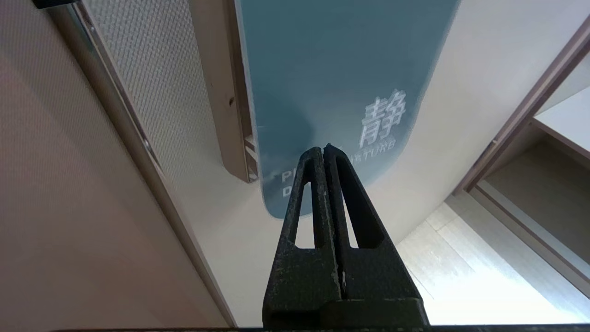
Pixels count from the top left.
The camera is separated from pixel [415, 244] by 111.0 cm.
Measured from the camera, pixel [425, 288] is 101.6 cm away.
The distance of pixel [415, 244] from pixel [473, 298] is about 25.0 cm.
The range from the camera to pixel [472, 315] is 99.3 cm.
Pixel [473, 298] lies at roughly 102.3 cm from the camera.
